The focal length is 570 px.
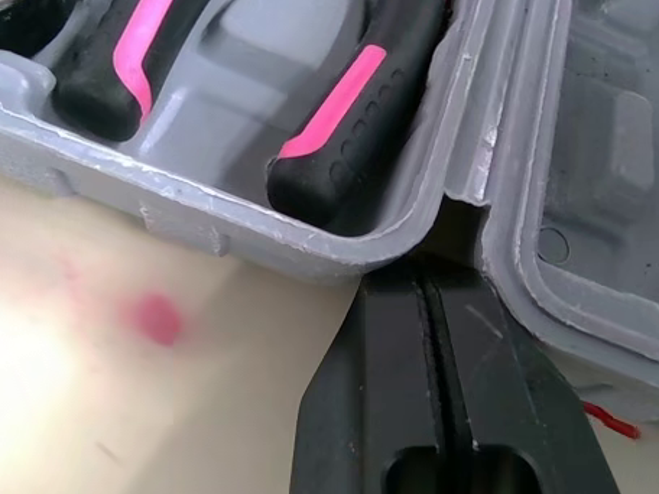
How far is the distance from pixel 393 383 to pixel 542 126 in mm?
54

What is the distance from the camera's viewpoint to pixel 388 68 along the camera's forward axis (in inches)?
3.83

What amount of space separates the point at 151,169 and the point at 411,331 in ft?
0.135

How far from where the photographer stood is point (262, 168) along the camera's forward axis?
0.318 ft

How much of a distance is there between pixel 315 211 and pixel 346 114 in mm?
17

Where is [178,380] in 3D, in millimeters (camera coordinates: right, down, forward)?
(-24, 21, 91)

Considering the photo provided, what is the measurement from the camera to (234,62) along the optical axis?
10.5cm

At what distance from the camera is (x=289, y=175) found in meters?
0.087

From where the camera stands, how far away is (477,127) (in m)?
0.089

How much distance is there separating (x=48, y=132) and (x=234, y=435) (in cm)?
5.2

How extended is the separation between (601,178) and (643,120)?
0.019m

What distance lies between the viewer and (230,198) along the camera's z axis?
0.257ft

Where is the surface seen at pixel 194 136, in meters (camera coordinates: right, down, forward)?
(-0.023, -0.019, 0.098)

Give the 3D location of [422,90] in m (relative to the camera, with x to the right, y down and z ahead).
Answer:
(0.017, -0.028, 0.101)

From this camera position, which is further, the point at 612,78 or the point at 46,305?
the point at 612,78

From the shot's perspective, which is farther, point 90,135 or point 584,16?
point 584,16

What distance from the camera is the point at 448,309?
0.238ft

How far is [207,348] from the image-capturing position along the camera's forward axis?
0.093 m

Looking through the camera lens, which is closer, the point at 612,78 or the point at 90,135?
the point at 90,135

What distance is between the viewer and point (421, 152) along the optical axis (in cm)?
8.8
